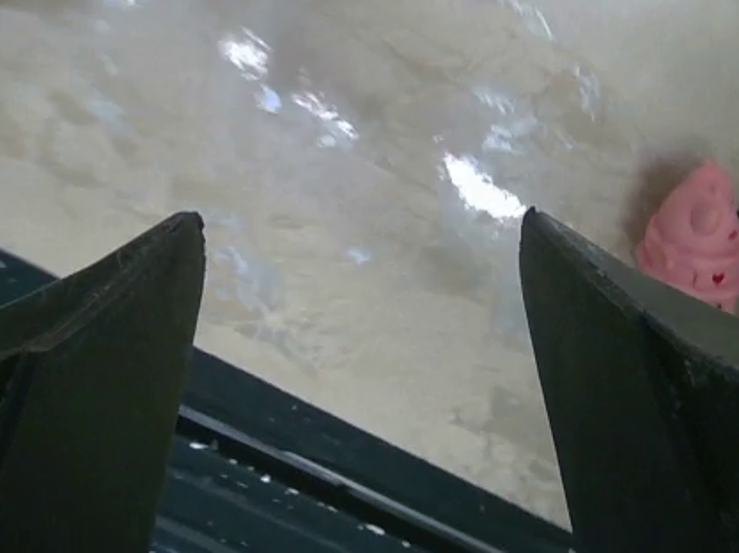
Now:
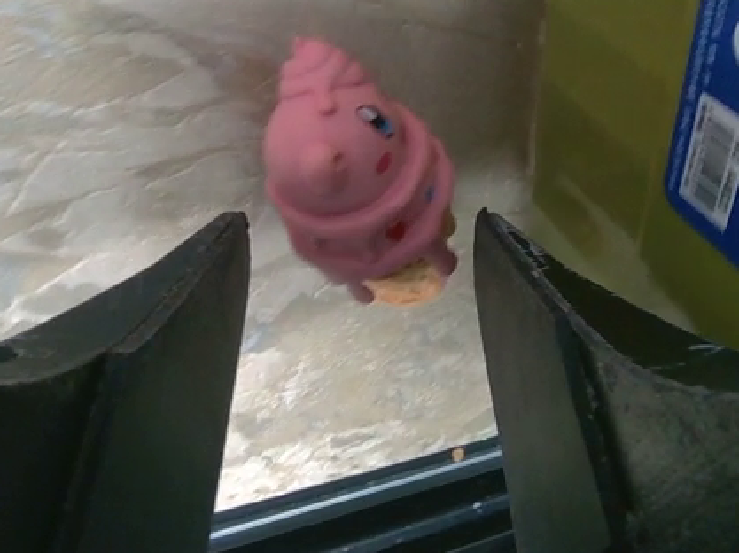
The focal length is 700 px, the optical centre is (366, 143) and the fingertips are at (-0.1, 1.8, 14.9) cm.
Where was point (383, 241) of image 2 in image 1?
[709, 280]
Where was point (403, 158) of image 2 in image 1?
[738, 239]
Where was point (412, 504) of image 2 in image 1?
out of view
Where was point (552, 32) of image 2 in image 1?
out of view
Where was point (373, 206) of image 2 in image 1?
[714, 256]
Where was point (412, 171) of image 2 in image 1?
out of view
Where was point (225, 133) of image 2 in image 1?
[621, 194]
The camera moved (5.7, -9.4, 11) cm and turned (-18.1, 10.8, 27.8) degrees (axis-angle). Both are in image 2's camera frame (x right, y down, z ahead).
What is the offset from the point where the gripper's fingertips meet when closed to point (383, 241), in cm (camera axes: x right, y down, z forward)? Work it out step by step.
In image 1: (709, 280)
Lens distortion: small
Corrected for the turn = (709, 280) rotated by (18.1, -10.8, -27.8) degrees = (538, -74)
Disparity in y = -74 - 241 = -315 px
Pixels from centre = -74 - 143 = -217 px
Depth = (focal length * move down - pixels from centre * move ahead) / disparity = (700 * (-9.4) - (-217) * 11) / (-315) = (-6580 - (-2387)) / (-315) = -4193 / (-315) = 13.3 cm
Right of the camera = (x - centre x) * depth / focal length = (383 - 366) * 13.3 / 700 = 0.3 cm
Down from the camera = (y - centre y) * depth / focal length = (241 - 143) * 13.3 / 700 = 1.9 cm
From the fingertips = (right, down, depth) - fingertips = (0.3, 1.9, 13.3) - (-0.1, 1.8, 14.9) = (0.4, 0.1, -1.6) cm
Between the fingers? maybe
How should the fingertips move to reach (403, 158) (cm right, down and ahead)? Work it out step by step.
In image 1: (738, 239)
Lens distortion: small
Corrected for the turn = (738, 239) rotated by (18.1, -10.8, -27.8) degrees = (548, -124)
Disparity in y = -124 - 158 = -282 px
Pixels from centre = -124 - 143 = -267 px
Depth = (focal length * move down - pixels from centre * move ahead) / disparity = (700 * (-9.4) - (-267) * 11) / (-282) = (-6580 - (-2937)) / (-282) = -3643 / (-282) = 12.9 cm
Right of the camera = (x - centre x) * depth / focal length = (403 - 366) * 12.9 / 700 = 0.7 cm
Down from the camera = (y - centre y) * depth / focal length = (158 - 143) * 12.9 / 700 = 0.3 cm
From the fingertips = (right, down, depth) - fingertips = (0.7, 0.3, 12.9) - (-0.1, 1.8, 14.9) = (0.8, -1.5, -2.0) cm
Between the fingers? no
